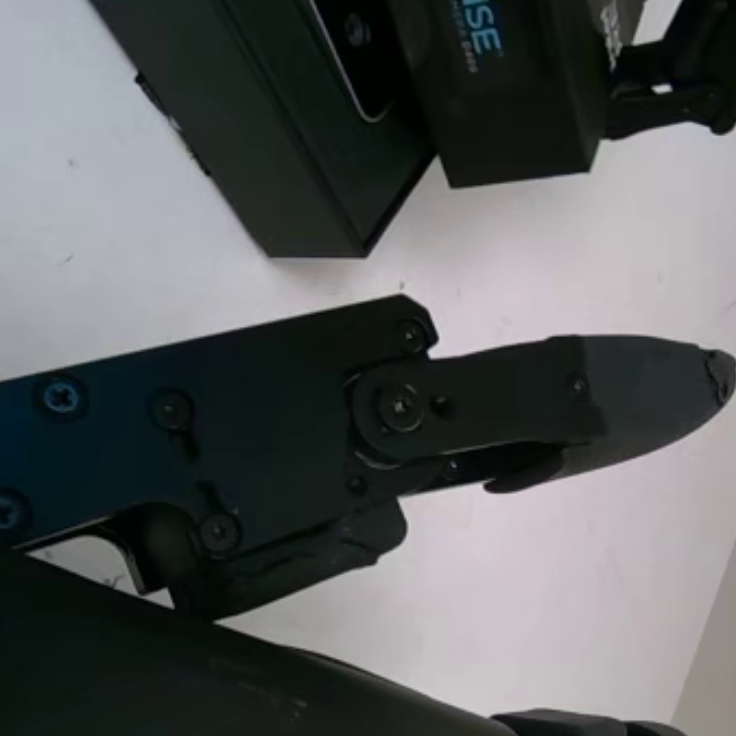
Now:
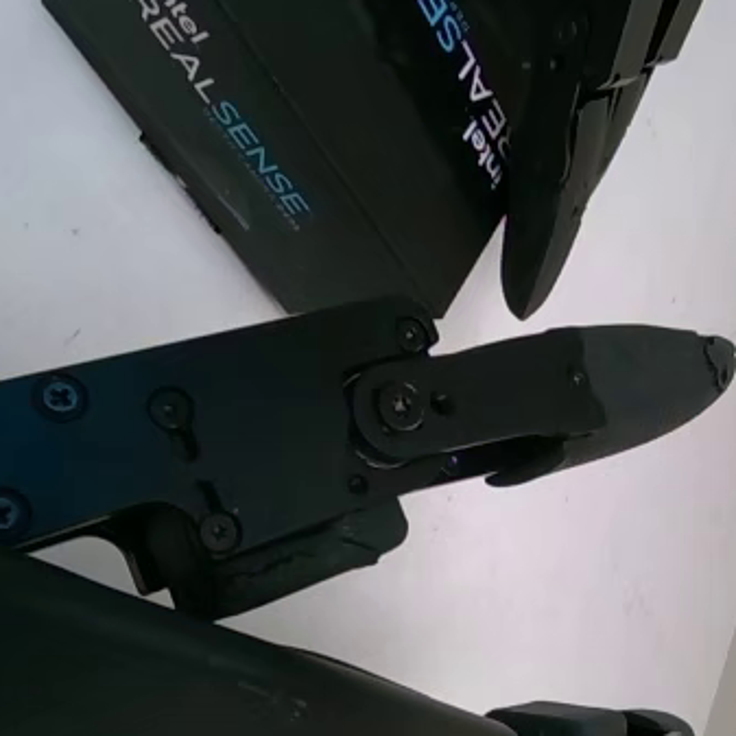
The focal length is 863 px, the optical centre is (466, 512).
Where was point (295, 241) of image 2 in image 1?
[281, 187]
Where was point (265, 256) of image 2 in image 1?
[252, 202]
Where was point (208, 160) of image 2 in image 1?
[200, 105]
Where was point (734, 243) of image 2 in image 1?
[728, 233]
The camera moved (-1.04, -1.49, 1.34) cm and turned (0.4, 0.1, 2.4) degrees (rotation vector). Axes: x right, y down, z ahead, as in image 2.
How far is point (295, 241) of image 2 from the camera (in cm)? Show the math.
Same point in image 1: (281, 187)
Lens distortion: small
Corrected for the turn = (281, 187) rotated by (-0.4, -0.1, -2.4) degrees = (267, 202)
Parallax in y = 202 - 241 = -39 px
Pixels from centre = 202 - 512 = -310 px
Depth = (focal length · move down - pixels from centre · move ahead) / parallax = (863 · (-1.49) - (-310) · 1.34) / (-39) = (-1285.87 - (-415.4)) / (-39) = -870.47 / (-39) = 22.3 cm
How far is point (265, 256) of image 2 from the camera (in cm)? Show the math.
Same point in image 1: (252, 202)
Lens distortion: small
Corrected for the turn = (252, 202) rotated by (-0.4, -0.1, -2.4) degrees = (238, 218)
Parallax in y = 218 - 256 = -38 px
Pixels from centre = 218 - 512 = -294 px
Depth = (focal length · move down - pixels from centre · move ahead) / parallax = (863 · (-1.49) - (-294) · 1.34) / (-38) = (-1285.87 - (-393.96)) / (-38) = -891.91 / (-38) = 23.5 cm
